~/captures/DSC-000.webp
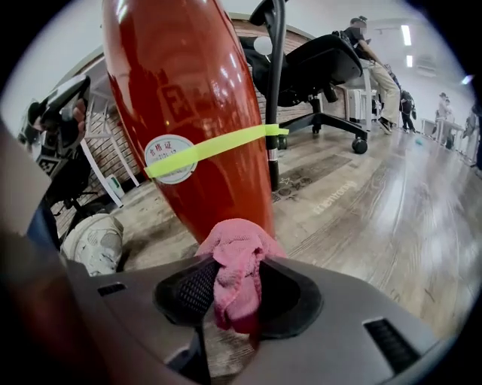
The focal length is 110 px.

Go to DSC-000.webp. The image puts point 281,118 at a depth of 112 centimeters.
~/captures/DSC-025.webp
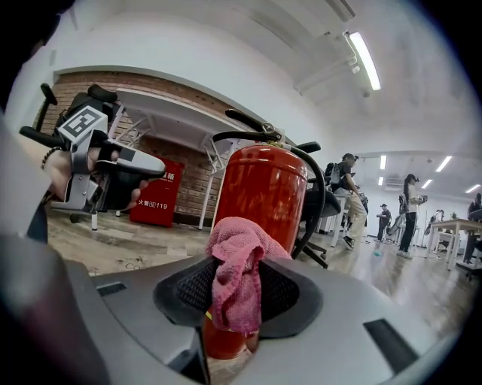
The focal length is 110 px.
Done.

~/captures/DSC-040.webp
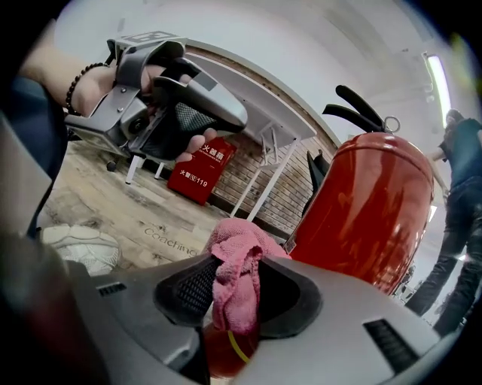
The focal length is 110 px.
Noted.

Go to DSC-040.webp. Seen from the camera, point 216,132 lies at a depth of 13 centimeters.
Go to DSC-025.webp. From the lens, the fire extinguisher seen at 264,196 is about 12 centimeters away.
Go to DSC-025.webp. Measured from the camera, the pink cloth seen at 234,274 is 8 centimeters away.
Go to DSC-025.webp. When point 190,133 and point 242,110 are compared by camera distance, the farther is point 242,110.
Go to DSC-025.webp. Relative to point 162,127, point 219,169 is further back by 50 centimeters.
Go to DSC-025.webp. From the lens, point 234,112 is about 18 centimeters away.
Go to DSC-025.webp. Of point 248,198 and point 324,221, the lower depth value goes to point 248,198.
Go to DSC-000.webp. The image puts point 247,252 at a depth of 9 centimeters.
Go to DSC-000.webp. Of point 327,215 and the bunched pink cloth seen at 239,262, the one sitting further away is point 327,215.
